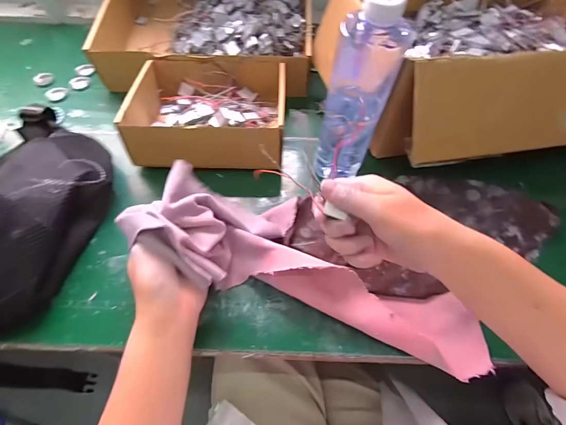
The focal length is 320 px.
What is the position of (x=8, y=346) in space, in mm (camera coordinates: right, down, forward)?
(-292, 142, 338)

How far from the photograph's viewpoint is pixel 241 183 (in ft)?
1.450

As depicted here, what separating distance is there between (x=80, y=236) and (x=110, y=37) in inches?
14.62

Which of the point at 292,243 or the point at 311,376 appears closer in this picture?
the point at 292,243

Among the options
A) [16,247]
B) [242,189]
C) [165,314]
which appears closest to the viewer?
[165,314]

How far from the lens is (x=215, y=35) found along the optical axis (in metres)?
0.557

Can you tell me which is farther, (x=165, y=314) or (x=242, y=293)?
(x=242, y=293)

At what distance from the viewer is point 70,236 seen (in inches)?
14.54

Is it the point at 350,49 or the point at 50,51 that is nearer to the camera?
the point at 350,49

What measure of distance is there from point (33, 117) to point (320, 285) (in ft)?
1.534

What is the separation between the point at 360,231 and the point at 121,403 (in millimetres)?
250

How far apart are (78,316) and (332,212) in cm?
29.4

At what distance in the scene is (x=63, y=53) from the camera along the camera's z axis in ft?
2.099

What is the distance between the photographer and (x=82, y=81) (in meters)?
0.572

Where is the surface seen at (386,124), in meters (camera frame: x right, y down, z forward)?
(0.137, -0.117, 0.421)

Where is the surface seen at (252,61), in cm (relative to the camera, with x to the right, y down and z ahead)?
(-4.7, -23.6, 49.5)

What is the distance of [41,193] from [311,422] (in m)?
0.456

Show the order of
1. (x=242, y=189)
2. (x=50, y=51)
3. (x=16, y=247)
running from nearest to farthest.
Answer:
(x=16, y=247) < (x=242, y=189) < (x=50, y=51)

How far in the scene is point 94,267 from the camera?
37.6 cm

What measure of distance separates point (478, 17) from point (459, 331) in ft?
1.504

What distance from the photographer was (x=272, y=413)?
0.437 m

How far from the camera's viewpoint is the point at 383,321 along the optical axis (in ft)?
1.076

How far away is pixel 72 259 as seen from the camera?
0.369 meters
